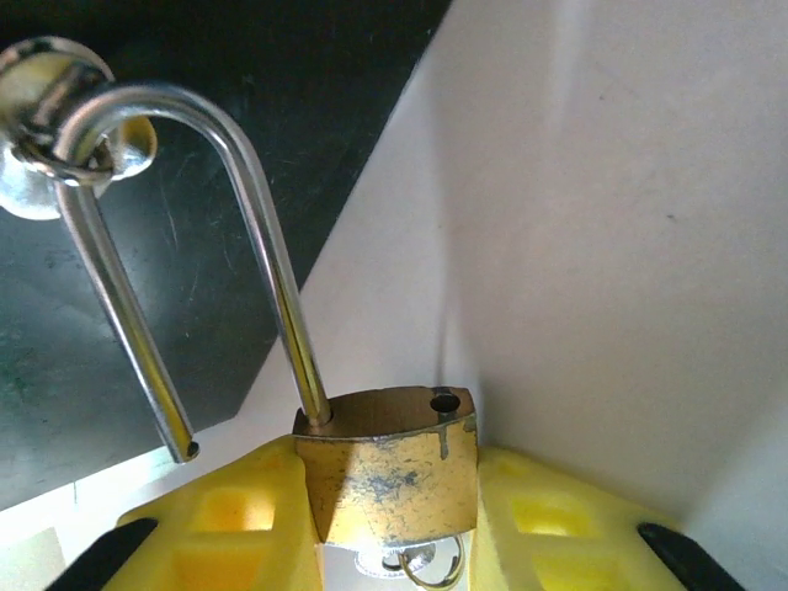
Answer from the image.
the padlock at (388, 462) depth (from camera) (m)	0.077
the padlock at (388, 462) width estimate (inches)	1.1
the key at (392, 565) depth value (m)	0.090
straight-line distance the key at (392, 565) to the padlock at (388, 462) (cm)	2.7
